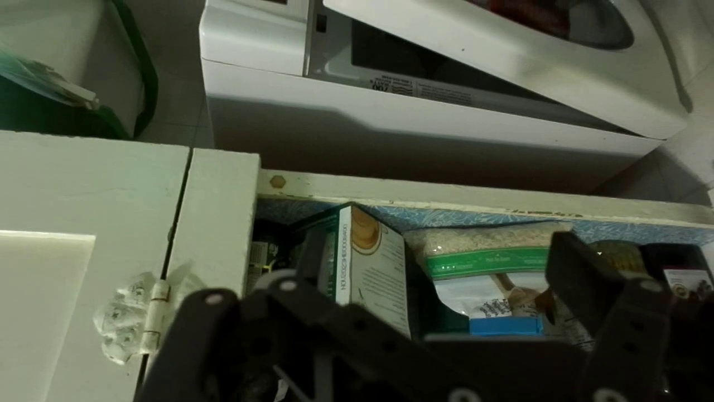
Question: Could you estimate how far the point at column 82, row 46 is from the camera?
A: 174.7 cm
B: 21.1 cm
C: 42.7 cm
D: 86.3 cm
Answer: C

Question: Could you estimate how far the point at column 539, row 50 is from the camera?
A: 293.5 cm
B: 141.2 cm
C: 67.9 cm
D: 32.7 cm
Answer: D

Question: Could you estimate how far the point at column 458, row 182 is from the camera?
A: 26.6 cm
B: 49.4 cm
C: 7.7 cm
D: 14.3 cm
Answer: B

